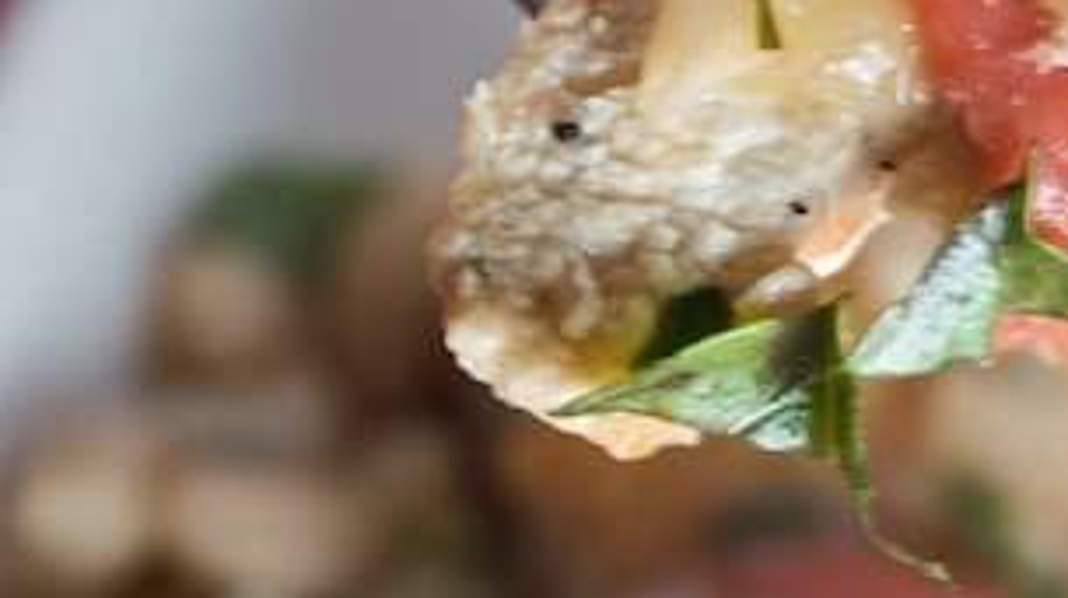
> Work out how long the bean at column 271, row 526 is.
1.4 cm
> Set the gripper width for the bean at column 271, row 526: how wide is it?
0.8 cm
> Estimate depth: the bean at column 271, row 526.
32.5 cm
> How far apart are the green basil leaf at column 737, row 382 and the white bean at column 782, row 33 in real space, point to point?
1.4 cm
